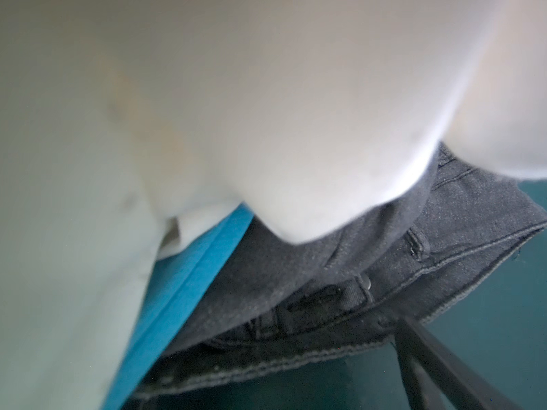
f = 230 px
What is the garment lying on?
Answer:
It is lying on a dark teal surface.
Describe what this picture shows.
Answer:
A close-up of a dark grey garment on a dark teal surface, with a bright blue strip beside it and large, blurry white shapes covering the upper part of the view.
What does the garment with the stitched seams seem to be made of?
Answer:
Denim or a similar fabric
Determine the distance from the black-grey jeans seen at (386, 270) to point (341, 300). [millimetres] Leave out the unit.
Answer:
36
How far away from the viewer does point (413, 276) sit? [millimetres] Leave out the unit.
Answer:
143
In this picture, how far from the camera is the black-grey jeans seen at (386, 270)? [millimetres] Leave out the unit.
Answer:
143
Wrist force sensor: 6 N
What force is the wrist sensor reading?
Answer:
The wrist force sensor reads 6 N.
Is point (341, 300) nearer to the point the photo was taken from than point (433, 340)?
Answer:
No
